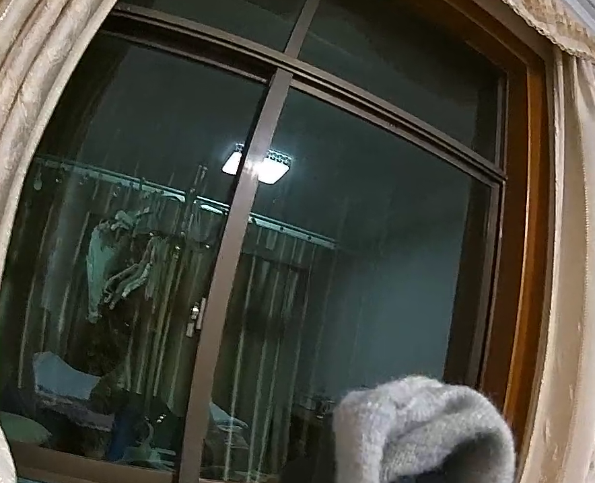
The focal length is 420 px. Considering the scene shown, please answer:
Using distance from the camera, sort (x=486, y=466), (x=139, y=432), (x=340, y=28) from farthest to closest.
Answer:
(x=340, y=28) > (x=139, y=432) > (x=486, y=466)

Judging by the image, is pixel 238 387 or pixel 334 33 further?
pixel 334 33

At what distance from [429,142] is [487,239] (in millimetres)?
325

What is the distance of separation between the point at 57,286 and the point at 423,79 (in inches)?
43.00

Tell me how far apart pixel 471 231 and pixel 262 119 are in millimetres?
652

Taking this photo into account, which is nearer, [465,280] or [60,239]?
[60,239]

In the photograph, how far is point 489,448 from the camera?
0.088 meters

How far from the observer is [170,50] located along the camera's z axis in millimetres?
868

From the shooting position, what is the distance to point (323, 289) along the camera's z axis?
35.54 inches

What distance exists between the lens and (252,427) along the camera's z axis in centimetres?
78.9

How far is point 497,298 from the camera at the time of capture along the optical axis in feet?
3.367

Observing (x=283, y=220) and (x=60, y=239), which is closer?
(x=60, y=239)

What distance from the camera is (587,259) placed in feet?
2.923

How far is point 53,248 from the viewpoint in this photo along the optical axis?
0.728 metres

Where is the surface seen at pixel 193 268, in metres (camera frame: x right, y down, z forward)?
(-0.212, 0.049, 0.821)

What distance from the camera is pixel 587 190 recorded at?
942 millimetres

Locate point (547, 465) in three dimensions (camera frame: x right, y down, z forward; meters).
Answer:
(0.626, 0.555, 0.785)

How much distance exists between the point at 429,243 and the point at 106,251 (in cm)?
77.1

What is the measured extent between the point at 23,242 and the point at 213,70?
0.558 meters

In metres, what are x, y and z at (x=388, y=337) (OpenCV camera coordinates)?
(0.216, 0.227, 0.944)

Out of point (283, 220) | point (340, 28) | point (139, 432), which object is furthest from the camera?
point (340, 28)

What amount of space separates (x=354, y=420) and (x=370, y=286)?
2.891 ft

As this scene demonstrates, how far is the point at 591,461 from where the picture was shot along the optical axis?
736 millimetres
